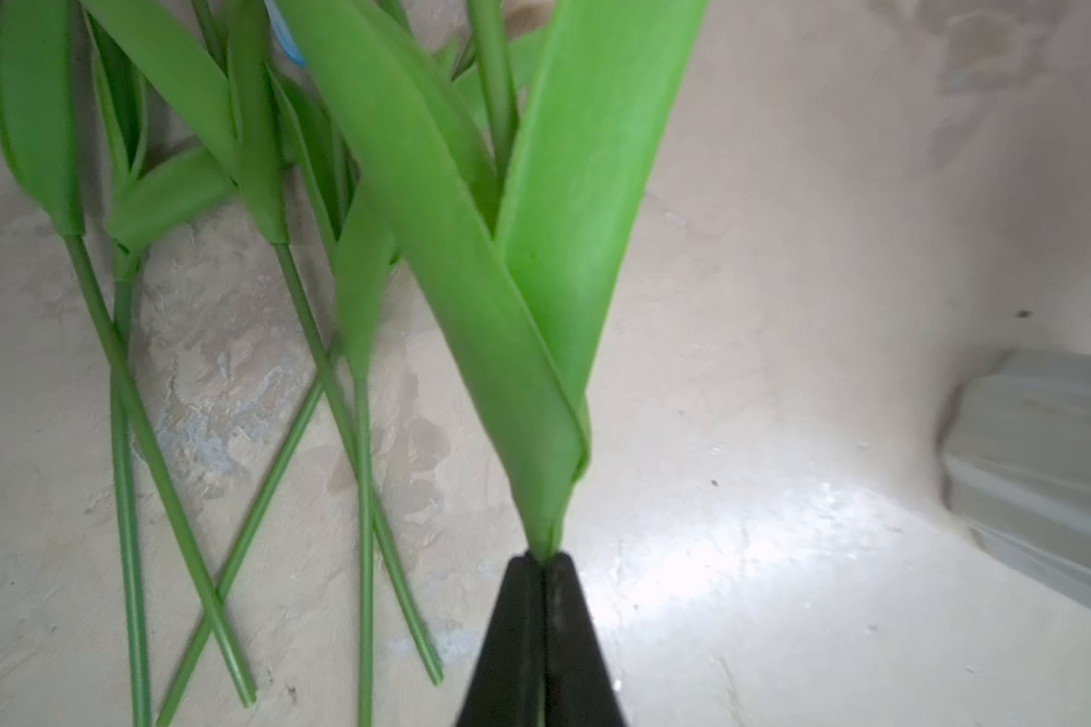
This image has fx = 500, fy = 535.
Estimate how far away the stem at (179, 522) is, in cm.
17.4
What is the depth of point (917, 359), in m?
0.205
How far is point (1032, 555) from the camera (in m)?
0.178
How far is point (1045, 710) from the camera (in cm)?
20.6
